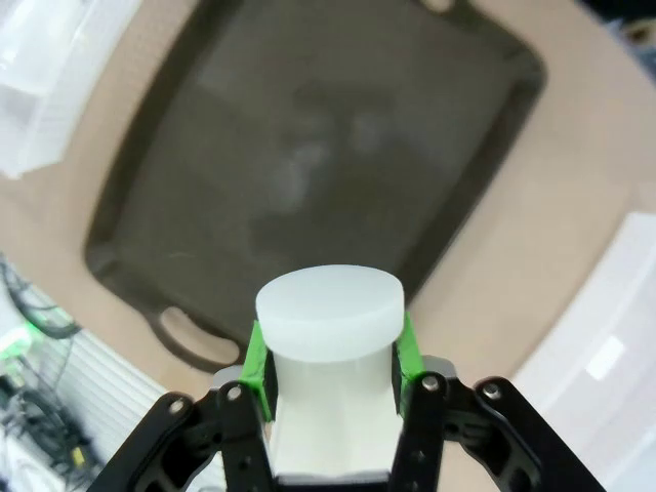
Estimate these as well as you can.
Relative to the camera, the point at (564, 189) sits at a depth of 29.3 cm.
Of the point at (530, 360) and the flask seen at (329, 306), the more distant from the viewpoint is the point at (530, 360).
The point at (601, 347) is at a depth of 33.0 cm.
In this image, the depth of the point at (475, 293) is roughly 32.4 cm.
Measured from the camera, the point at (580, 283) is 31.2 cm away.
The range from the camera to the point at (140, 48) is 28.0 cm.
